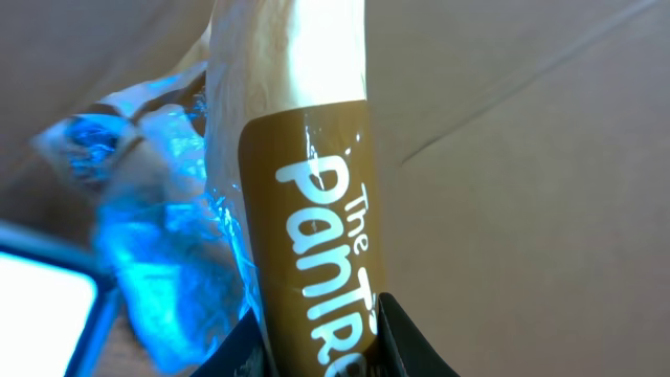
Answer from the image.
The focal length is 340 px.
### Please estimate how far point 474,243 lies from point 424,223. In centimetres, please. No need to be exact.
5 cm

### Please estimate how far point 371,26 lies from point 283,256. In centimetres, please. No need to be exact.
13 cm

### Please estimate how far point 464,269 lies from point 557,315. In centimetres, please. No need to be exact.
15 cm

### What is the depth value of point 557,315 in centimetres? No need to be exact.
34 cm

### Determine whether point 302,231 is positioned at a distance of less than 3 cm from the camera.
No

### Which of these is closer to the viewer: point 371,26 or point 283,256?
Point 283,256

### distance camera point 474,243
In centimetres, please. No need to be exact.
26 cm

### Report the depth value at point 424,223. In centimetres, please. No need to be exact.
24 cm

